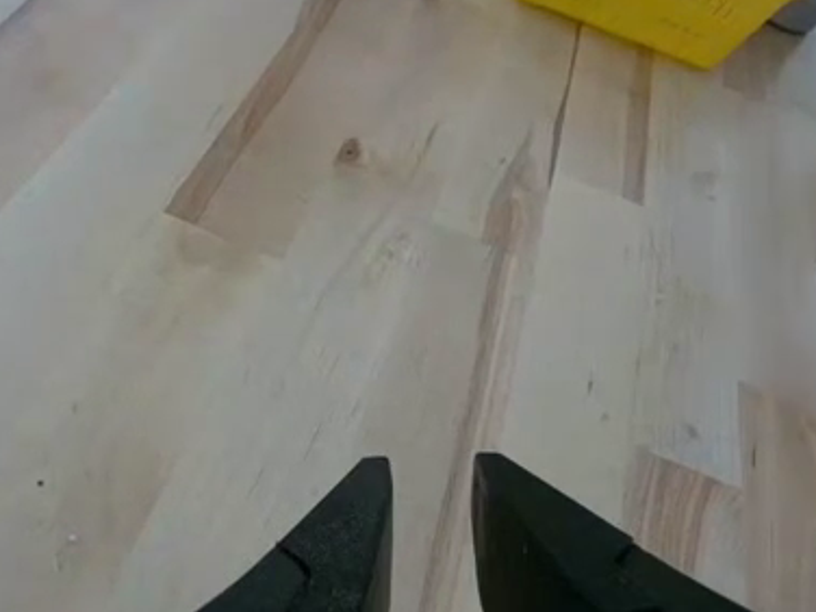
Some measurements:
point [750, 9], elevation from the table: 1.5 inches
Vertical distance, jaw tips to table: 3.4 inches
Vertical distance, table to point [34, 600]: 0.0 inches
